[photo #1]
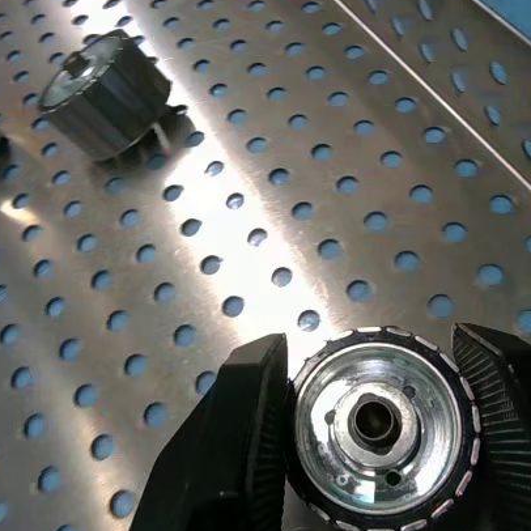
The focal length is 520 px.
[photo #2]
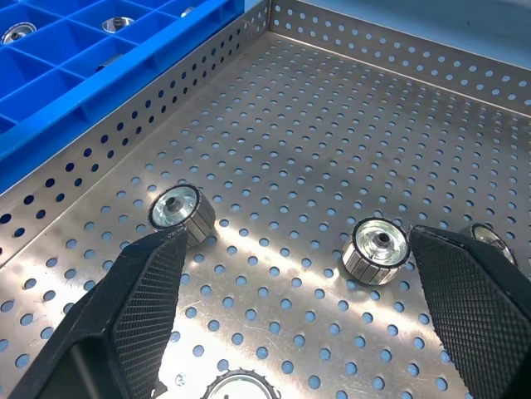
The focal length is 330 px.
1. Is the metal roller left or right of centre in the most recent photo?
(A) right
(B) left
A
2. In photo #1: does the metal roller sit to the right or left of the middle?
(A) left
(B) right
A
